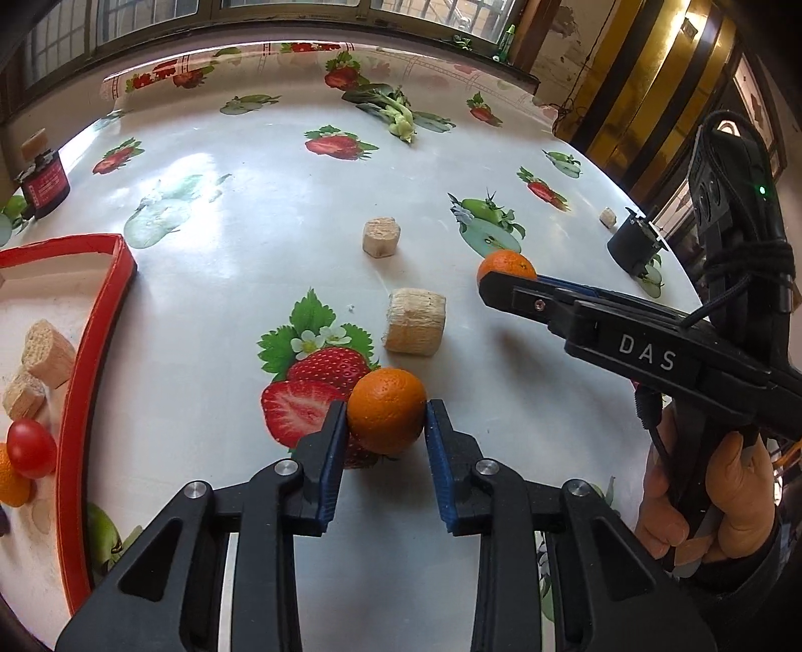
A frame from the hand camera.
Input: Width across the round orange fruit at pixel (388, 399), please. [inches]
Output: About 1.1 in.
